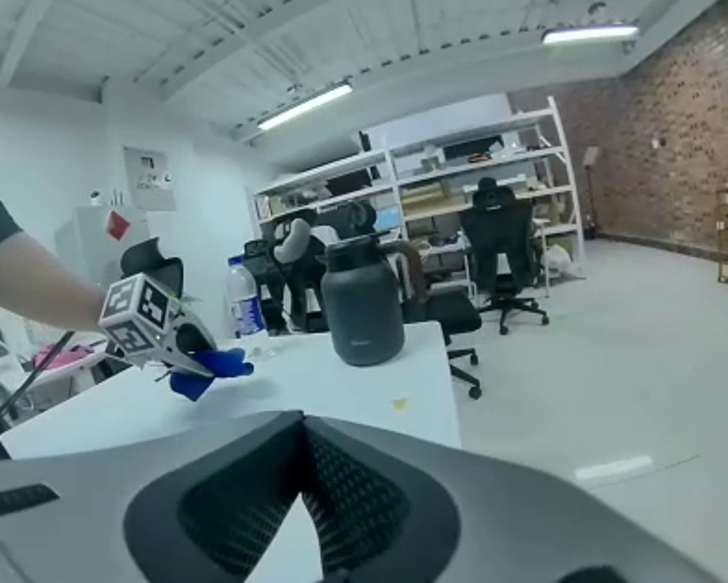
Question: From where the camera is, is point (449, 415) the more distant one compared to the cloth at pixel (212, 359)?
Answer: No

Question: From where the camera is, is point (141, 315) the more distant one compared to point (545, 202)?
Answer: No

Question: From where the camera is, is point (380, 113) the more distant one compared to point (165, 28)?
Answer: Yes

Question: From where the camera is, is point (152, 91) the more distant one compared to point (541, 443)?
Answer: Yes

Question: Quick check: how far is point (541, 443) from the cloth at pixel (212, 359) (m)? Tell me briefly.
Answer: roughly 1.347 m

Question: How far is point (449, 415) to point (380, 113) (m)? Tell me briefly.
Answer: Approximately 4.055 m.

